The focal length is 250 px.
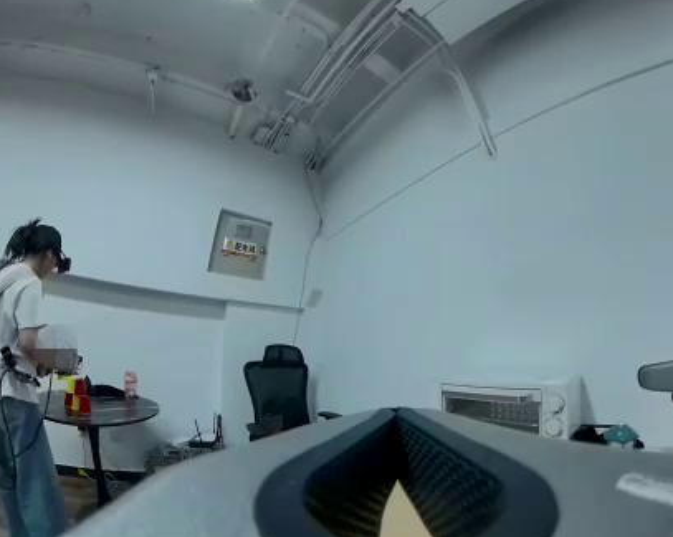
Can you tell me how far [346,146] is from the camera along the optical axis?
2351mm

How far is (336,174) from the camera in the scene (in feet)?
8.047

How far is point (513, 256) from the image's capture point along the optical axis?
0.849 meters

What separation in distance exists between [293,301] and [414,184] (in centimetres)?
141.0

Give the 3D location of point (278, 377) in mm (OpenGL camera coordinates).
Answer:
(-450, -800, -1769)

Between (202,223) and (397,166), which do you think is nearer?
(397,166)

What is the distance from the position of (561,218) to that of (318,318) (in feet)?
6.140

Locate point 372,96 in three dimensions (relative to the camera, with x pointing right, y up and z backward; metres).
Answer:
(0.265, 1.529, -1.981)

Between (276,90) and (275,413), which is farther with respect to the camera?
(276,90)

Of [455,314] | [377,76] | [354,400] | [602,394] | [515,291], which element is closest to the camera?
[602,394]

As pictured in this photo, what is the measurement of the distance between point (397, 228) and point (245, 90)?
59.35 inches

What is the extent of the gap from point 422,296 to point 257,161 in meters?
2.016

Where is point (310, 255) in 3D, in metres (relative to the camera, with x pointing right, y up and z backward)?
(-0.253, 0.127, -2.405)

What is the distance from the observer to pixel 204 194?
6.608 feet

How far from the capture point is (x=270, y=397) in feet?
5.489

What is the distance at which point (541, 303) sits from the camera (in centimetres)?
71.3

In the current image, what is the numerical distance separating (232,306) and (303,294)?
0.623 meters

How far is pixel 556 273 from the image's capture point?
0.685 metres

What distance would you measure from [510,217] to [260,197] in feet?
6.666

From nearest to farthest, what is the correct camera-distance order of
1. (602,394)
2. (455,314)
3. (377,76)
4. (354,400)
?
(602,394) < (455,314) < (354,400) < (377,76)

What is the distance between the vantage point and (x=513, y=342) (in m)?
0.774

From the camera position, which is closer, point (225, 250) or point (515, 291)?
point (515, 291)

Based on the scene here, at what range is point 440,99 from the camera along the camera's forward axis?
1.394 metres
